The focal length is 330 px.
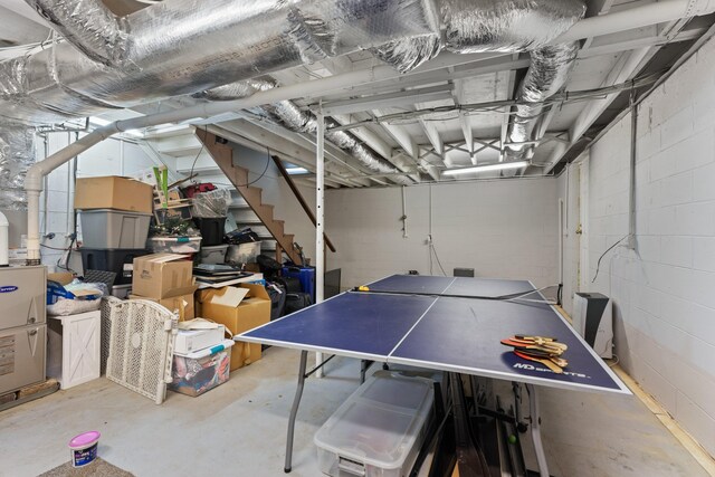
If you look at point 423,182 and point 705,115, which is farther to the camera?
point 423,182

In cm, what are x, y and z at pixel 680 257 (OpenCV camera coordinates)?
(208, 12, 212)

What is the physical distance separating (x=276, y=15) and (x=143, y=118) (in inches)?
82.2

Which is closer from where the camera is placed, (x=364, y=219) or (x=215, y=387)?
(x=215, y=387)

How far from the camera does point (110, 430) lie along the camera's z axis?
2.05 metres

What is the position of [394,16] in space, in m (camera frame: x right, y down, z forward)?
(0.14, -0.84, 1.25)

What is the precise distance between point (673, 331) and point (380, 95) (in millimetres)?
2676

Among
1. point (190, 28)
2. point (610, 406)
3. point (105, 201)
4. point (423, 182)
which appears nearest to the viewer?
point (190, 28)

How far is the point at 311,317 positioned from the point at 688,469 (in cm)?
216

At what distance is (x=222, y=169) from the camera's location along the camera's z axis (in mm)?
3533

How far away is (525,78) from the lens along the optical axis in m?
2.21

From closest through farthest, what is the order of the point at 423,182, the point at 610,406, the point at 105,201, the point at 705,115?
the point at 705,115
the point at 610,406
the point at 105,201
the point at 423,182

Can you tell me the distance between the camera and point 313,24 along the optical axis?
51.4 inches

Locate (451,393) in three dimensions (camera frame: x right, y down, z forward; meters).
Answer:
(0.54, 0.89, 1.89)

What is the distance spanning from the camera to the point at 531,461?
1813mm

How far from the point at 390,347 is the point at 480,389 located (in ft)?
4.40

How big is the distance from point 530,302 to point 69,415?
3301 mm

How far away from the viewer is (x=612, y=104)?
3.05 m

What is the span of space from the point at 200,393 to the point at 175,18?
2.45 metres

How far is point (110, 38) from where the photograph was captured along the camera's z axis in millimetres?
1471

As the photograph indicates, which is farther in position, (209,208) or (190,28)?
(209,208)

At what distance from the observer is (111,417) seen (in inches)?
86.5

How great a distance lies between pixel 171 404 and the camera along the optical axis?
238 centimetres
